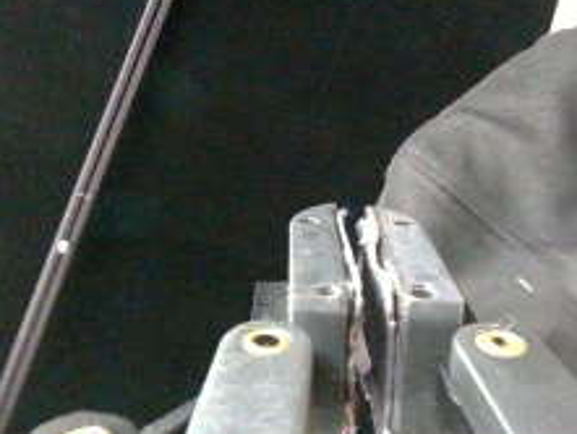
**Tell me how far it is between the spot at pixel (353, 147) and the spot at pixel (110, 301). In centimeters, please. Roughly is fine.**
58 cm

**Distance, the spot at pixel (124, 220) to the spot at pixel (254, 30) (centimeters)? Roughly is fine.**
44 cm

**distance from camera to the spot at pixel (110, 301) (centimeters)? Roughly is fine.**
112 cm

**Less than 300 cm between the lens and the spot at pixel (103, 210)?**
yes

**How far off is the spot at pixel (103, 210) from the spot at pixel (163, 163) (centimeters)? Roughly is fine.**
14 cm

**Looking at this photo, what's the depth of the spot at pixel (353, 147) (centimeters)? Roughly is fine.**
117 cm

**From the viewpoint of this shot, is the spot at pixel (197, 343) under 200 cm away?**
yes

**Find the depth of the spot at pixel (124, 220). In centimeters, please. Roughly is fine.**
109 cm

